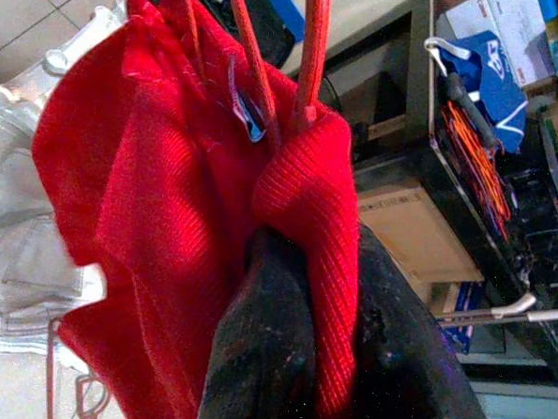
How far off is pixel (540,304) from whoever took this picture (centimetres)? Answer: 106.0 cm.
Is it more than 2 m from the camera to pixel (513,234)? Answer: No.
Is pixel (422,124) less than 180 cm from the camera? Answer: Yes.
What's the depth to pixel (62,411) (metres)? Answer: 0.752 m.
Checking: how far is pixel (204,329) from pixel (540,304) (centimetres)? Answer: 125.7 cm.
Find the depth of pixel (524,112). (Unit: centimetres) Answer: 105.4 cm.
